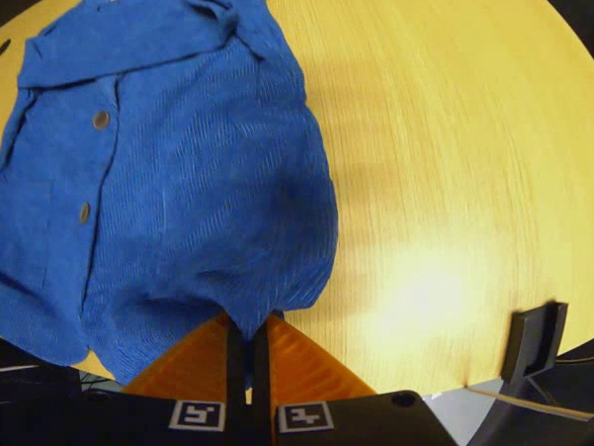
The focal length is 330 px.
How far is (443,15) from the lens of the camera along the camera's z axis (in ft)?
0.79

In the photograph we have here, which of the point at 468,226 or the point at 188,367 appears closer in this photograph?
the point at 188,367

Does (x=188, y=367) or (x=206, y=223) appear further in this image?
(x=206, y=223)

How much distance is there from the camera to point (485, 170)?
0.22 meters

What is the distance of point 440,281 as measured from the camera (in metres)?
0.21

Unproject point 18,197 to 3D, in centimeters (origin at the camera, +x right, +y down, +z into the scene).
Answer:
(-33.0, -2.6, 27.0)

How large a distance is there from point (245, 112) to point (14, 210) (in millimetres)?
313

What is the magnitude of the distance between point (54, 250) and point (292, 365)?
0.925ft

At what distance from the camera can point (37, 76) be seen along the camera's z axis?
257mm

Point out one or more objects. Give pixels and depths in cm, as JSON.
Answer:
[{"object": "round table", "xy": [476, 128], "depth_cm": 22.5}, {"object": "shirt", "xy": [170, 167], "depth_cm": 24.3}]

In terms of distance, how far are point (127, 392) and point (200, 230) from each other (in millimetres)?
164

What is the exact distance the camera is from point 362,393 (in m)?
0.08

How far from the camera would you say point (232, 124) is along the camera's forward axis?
0.783 feet

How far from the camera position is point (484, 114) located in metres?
0.23

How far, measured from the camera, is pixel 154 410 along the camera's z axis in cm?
6.2

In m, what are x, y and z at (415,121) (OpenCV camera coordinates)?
(0.098, -0.089, 0.230)

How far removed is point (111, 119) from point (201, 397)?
29.5 centimetres
